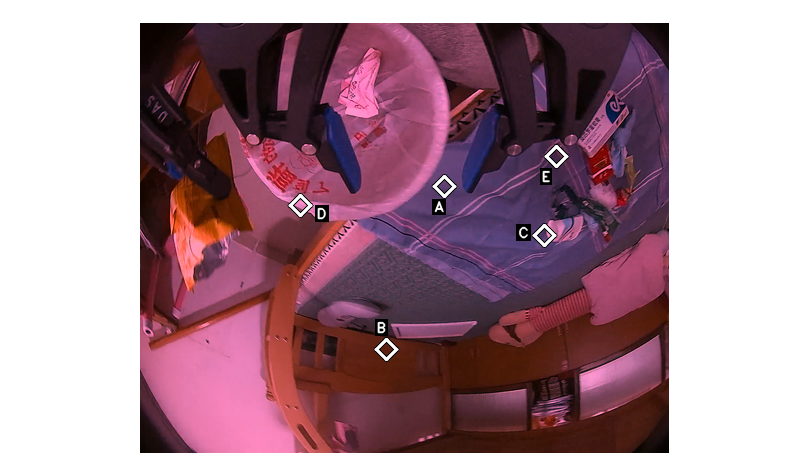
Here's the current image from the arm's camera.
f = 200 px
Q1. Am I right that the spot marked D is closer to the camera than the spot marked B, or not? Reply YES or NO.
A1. YES.

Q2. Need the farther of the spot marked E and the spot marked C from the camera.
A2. The spot marked C, it's more distant.

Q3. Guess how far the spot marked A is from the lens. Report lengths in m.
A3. It's 0.337 metres away.

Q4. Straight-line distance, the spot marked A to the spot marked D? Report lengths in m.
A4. It comes to 0.232 metres.

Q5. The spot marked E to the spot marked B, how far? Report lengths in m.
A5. approx 1.437 metres

